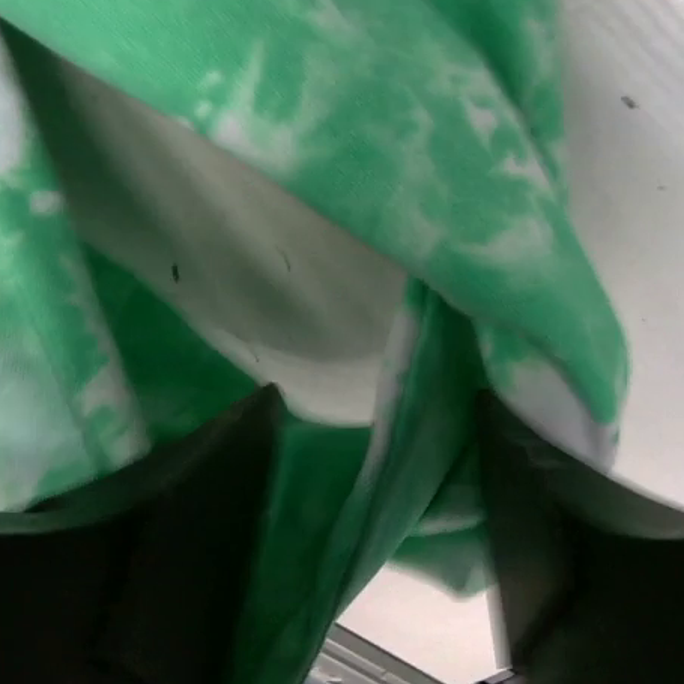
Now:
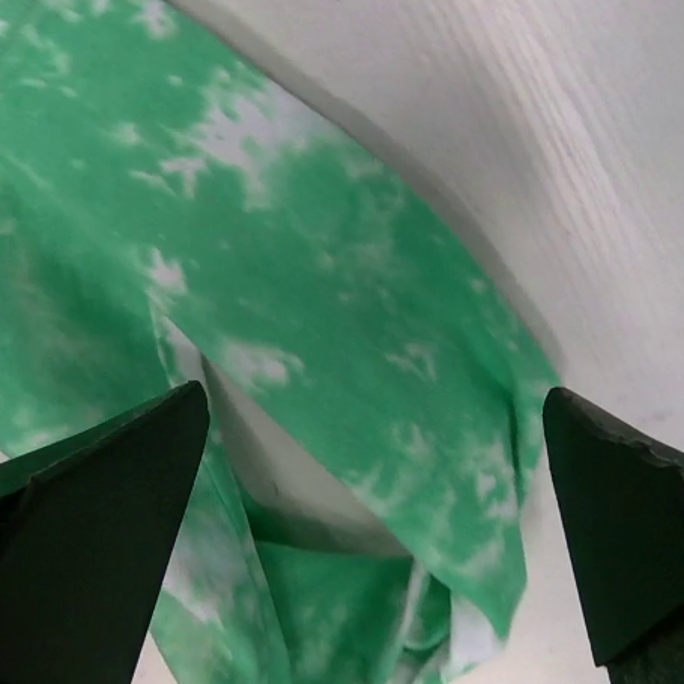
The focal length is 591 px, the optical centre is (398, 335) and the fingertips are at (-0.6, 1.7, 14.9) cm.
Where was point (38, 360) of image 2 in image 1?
out of view
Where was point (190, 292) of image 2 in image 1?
out of view
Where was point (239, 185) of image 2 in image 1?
out of view
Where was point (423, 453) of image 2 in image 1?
[346, 32]
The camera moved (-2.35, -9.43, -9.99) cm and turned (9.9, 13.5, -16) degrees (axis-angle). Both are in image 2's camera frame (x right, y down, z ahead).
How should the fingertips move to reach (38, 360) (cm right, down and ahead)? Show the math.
Match in image 1: out of view, so can't triangulate
Depth ≈ 22.5 cm
Right of the camera ≈ -13.9 cm
Down from the camera ≈ 1.0 cm
Offset = (right, down, depth) - fingertips = (-13.9, 1.0, 22.5) - (-0.6, 1.7, 14.9) = (-13.3, -0.7, 7.6) cm
Between the fingers? no
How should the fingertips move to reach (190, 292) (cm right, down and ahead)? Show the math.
Match in image 1: out of view, so can't triangulate
Depth ≈ 21.0 cm
Right of the camera = (x - centre x) · depth / focal length = (190 - 398) · 21.0 / 591 = -7.4 cm
Down from the camera = (y - centre y) · depth / focal length = (292 - 335) · 21.0 / 591 = -1.5 cm
Offset = (right, down, depth) - fingertips = (-7.4, -1.5, 21.0) - (-0.6, 1.7, 14.9) = (-6.8, -3.2, 6.1) cm
Between the fingers? no
